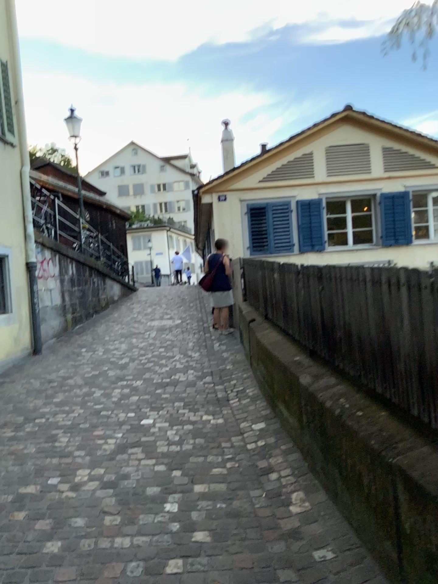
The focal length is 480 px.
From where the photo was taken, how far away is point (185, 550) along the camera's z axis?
91.0 inches

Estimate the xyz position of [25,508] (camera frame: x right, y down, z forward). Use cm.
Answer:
(-109, 126, 273)

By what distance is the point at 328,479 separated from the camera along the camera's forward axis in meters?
2.60

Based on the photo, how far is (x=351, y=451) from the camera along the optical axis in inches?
86.0

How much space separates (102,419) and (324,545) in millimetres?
2444

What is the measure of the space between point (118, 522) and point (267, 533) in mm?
787

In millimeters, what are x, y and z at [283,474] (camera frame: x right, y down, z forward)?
(401, 1167, 2986)

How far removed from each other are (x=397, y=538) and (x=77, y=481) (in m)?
2.01

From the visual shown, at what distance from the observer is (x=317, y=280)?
299 cm

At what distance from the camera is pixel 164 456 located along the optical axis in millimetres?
3385

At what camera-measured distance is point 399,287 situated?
1897 millimetres

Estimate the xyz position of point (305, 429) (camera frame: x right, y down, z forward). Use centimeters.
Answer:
(56, 91, 307)

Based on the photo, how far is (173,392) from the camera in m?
4.91

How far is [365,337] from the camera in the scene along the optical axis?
7.57 feet

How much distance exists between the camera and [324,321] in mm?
2924
